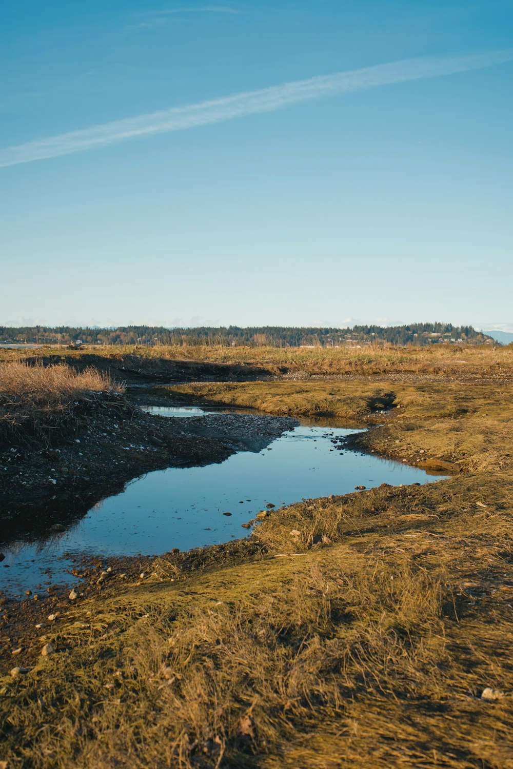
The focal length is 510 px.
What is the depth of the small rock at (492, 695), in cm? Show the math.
Endpoints: (482, 691), (503, 697)
True size ≈ 14.7 cm
Apparent size = √((503 - 482)² + (697 - 691)²) = 22 px
Depth = focal length · true size / apparent size = 510 · 14.7 / 22 = 340.8 cm
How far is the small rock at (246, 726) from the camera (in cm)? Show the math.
Endpoints: (247, 715), (249, 735)
True size ≈ 12.5 cm
Apparent size = √((249 - 247)² + (735 - 715)²) = 20 px
Depth = focal length · true size / apparent size = 510 · 12.5 / 20 = 318.8 cm
